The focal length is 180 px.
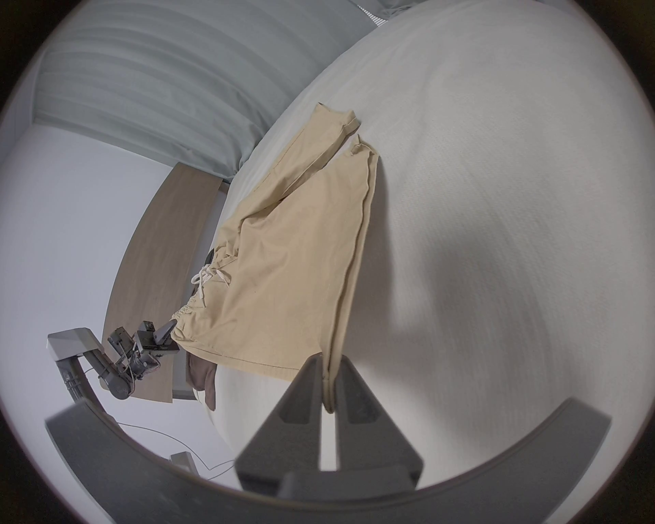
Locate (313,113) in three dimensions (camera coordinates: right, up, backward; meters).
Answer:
(-0.033, 0.353, -0.343)

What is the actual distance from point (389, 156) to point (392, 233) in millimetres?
85

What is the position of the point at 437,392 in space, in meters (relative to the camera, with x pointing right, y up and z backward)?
(0.065, -0.076, -0.078)

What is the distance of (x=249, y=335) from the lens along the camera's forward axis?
21.9 cm

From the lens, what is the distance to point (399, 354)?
104 millimetres

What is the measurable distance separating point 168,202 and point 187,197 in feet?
0.463

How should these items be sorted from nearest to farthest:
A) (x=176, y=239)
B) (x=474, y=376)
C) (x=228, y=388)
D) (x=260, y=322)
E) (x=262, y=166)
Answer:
1. (x=474, y=376)
2. (x=260, y=322)
3. (x=228, y=388)
4. (x=262, y=166)
5. (x=176, y=239)

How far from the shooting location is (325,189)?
0.182 m

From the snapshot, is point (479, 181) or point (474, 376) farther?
point (479, 181)

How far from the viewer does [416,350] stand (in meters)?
0.097

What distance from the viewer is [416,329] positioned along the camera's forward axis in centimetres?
10.1

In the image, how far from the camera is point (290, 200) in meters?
0.226

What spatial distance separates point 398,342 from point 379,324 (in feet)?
0.061

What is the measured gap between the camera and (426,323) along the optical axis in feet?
0.321

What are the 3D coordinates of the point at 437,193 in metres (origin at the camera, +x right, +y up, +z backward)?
(0.080, 0.050, -0.111)

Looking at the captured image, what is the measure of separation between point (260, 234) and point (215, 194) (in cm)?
121.9

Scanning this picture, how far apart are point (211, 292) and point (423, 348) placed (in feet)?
1.190

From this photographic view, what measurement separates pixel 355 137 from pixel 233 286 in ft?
0.940

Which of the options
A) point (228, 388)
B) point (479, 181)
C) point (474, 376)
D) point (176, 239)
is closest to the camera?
point (474, 376)

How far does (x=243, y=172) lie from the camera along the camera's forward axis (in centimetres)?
95.1

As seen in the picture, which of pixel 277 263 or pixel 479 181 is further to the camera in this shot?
pixel 277 263

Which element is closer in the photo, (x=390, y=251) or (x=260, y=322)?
(x=390, y=251)

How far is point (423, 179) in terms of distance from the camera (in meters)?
0.122
